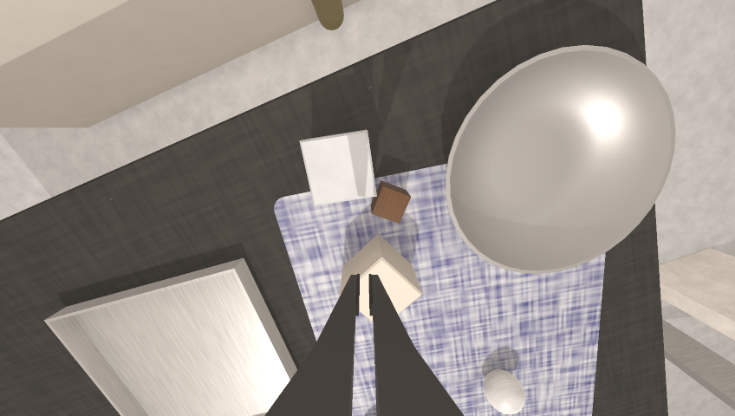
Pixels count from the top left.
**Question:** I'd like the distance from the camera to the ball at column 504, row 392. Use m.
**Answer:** 0.257m

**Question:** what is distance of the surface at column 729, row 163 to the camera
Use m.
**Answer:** 1.091m

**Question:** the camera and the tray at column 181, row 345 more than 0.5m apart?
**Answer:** no

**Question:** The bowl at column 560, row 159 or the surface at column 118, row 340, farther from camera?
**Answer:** the surface at column 118, row 340

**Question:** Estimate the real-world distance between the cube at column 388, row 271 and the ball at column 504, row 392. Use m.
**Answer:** 0.191m

